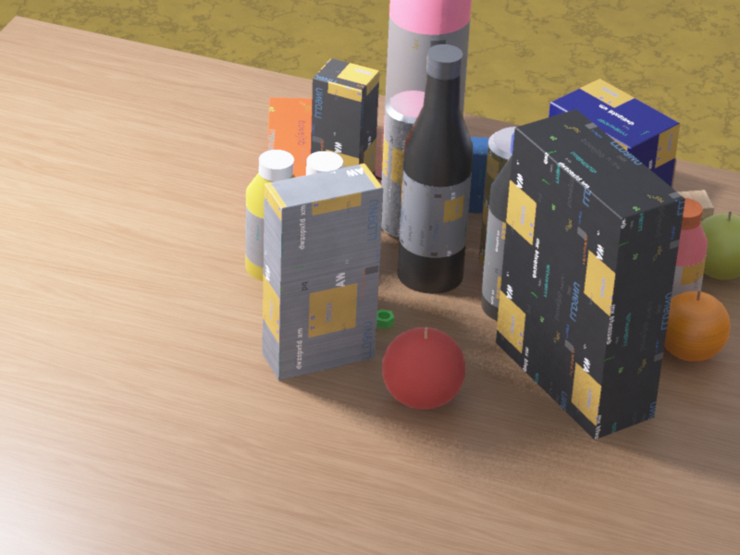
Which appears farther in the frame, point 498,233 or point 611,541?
point 498,233

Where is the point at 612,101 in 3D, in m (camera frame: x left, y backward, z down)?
(-0.215, -2.054, -0.156)

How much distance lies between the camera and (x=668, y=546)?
1820 millimetres

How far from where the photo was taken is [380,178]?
7.282ft

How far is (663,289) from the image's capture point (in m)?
1.86

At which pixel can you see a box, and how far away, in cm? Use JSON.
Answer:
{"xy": [587, 271], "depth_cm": 185.4}

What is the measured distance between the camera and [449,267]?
2.06 metres

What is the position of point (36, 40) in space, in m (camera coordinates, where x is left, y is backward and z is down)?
(0.345, -2.406, -0.246)

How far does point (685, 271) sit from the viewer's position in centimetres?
201.3

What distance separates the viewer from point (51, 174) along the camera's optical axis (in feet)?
7.24

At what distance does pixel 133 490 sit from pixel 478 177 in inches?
19.58

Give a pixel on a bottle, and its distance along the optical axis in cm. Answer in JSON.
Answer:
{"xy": [436, 182], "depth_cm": 200.5}

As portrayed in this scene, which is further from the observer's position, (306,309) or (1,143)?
(1,143)

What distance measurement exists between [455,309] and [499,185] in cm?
13.6

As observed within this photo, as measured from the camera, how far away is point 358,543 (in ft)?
5.93

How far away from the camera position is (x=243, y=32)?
3796 mm

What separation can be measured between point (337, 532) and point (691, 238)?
0.42 m

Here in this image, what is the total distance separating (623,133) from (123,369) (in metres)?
0.48
